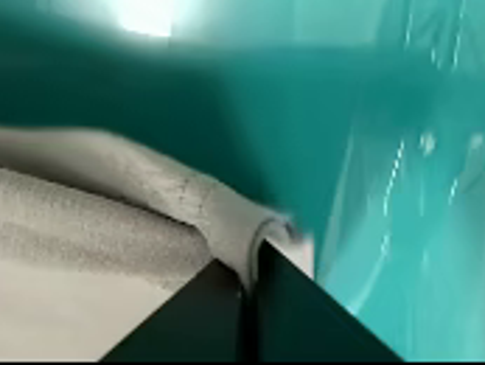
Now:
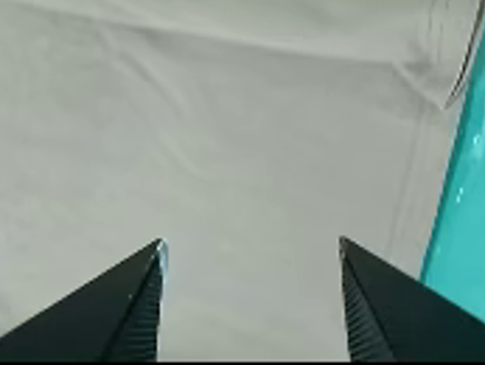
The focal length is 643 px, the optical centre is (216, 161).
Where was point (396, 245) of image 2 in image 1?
out of view
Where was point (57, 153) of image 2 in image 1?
out of view
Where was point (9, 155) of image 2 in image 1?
out of view
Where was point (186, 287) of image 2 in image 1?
out of view
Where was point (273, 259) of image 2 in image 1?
out of view
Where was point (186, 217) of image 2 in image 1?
out of view
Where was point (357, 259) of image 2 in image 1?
on the gripper
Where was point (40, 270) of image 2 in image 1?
out of view
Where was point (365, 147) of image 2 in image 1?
out of view
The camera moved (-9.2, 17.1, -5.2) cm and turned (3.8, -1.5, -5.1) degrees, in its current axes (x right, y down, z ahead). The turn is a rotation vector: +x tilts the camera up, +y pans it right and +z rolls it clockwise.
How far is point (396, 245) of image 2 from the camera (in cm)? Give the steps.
Same point in image 1: out of view, so can't triangulate
Depth ≈ 37.0 cm
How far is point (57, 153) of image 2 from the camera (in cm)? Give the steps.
Same point in image 1: out of view, so can't triangulate
Depth ≈ 41.6 cm
